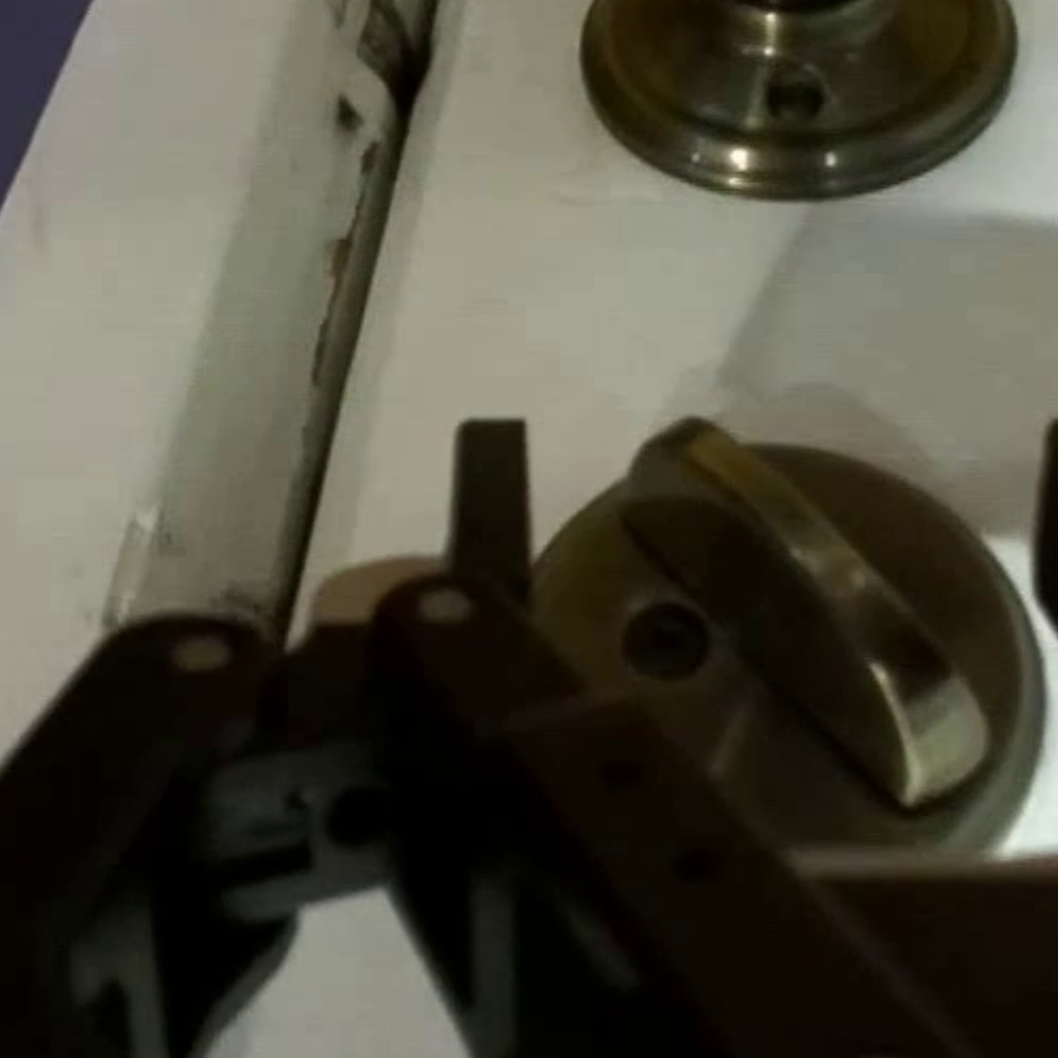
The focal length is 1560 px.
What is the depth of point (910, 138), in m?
0.231
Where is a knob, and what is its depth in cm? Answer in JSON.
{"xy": [798, 34], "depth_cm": 23.3}
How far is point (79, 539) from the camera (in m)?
0.189
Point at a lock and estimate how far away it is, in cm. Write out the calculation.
Location: (770, 592)
Opposite edges: (628, 472), (1017, 810)
Span in the image = √((1017 - 628)² + (810 - 472)²) = 515 px
Actual span ≈ 5.5 cm
Depth = focal length · actual span / span in the image = 1560 · 5.5 / 515 = 16.7 cm
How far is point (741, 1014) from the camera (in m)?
0.073
